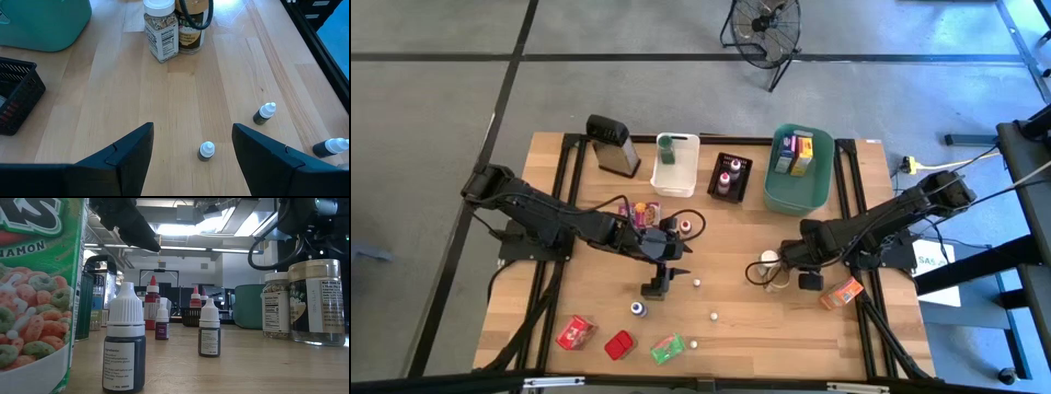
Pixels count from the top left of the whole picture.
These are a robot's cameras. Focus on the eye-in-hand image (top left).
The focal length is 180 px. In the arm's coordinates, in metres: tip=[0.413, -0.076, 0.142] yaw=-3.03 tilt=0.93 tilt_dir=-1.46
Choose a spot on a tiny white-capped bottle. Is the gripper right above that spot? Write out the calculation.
Tiny white-capped bottle: at (206, 151)
Where the gripper would land: (183, 175)
Gap right in the picture ≈ 0.027 m
Gap up in the picture ≈ 0.021 m
Picture right, in the arm's axes = (cos(yaw), sin(yaw)) = (cos(-3.03), sin(-3.03)) = (-0.994, -0.111)
Picture up, in the arm's axes = (-sin(yaw), cos(yaw)) = (0.111, -0.994)
Move = gap right × picture right + gap up × picture up = 0.027 × (-0.994, -0.111) + 0.021 × (0.111, -0.994) = (-0.025, -0.024) m
New position = tip + move = (0.413, -0.076) + (-0.025, -0.024) = (0.388, -0.100) m
Length of the move = √((-0.025)² + (-0.024)²) = 0.035 m
Lined up (within 0.02 m)? 0.035 ≥ 0.02, so no
